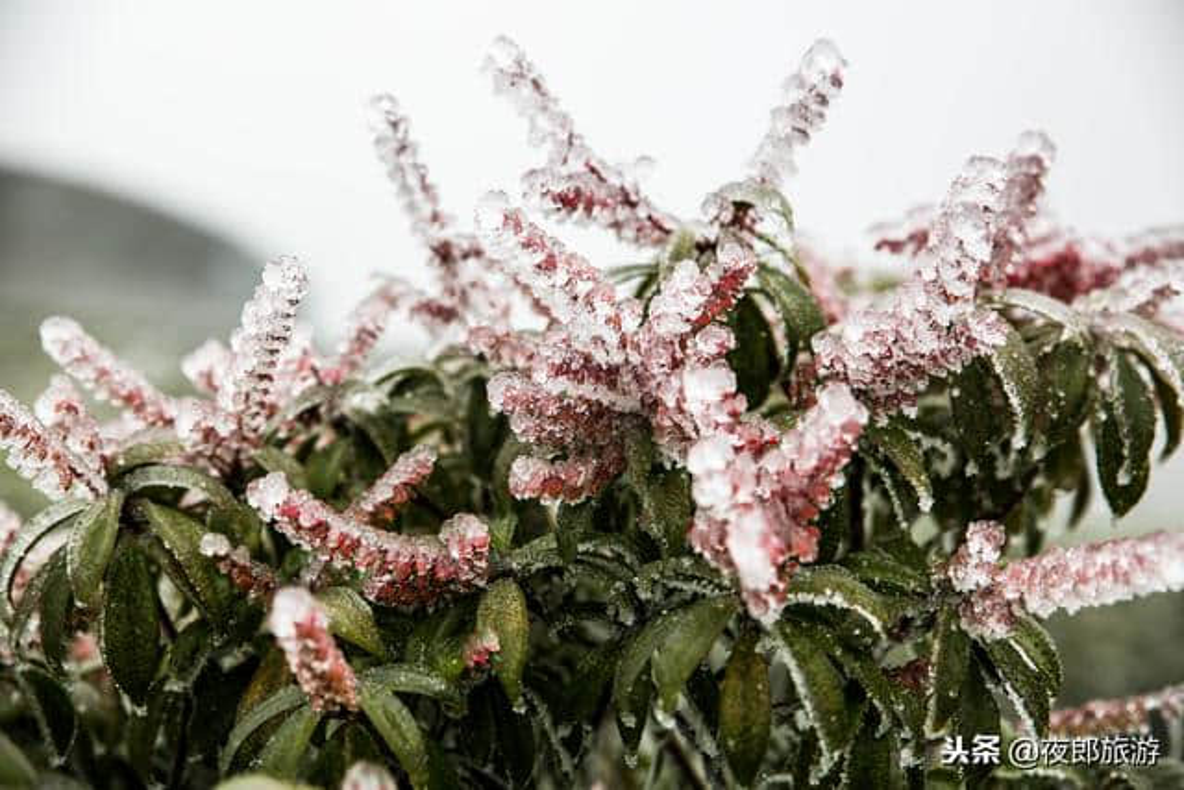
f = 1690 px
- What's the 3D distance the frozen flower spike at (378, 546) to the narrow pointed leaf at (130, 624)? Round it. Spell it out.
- Eight centimetres
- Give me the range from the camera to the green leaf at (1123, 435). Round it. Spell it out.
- Forty-seven centimetres
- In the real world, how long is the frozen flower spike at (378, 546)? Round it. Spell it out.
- Six centimetres
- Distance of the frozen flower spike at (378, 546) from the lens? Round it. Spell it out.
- Forty centimetres
